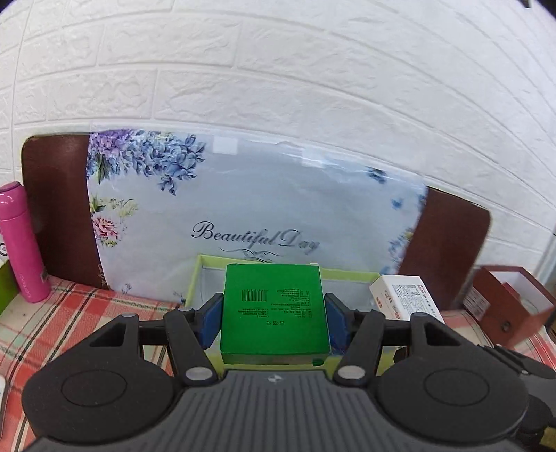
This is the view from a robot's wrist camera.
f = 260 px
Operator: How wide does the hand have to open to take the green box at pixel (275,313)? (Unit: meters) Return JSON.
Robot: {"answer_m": 0.055}
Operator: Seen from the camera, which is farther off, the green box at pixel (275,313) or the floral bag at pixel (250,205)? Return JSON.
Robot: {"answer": "floral bag"}
